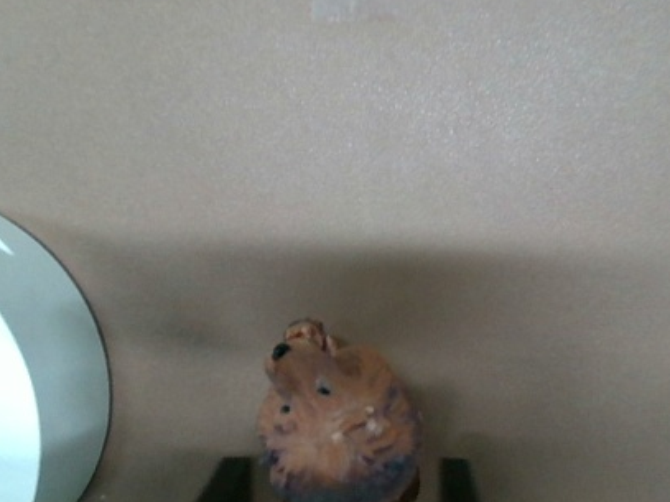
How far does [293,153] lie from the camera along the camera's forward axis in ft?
0.588

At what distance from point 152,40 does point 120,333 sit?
0.275 ft

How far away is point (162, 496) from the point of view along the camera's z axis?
19.4cm

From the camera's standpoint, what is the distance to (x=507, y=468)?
0.593 ft

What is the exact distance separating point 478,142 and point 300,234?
0.056 metres

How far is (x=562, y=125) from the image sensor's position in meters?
0.169

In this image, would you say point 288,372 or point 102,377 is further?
point 102,377

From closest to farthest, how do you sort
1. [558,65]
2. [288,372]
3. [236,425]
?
[288,372]
[558,65]
[236,425]

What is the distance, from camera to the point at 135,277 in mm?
189

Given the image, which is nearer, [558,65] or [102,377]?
[558,65]

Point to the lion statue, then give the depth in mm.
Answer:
(338, 418), 119 mm

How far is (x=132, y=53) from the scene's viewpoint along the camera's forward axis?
0.182 metres

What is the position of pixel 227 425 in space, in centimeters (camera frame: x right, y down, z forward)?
(-3.1, 5.1, 18.9)

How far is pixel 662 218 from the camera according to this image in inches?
6.63

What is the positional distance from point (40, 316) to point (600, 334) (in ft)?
0.495

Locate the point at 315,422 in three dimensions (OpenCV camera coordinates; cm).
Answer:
(-0.4, 3.2, 11.9)

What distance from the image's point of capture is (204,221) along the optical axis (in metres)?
0.184
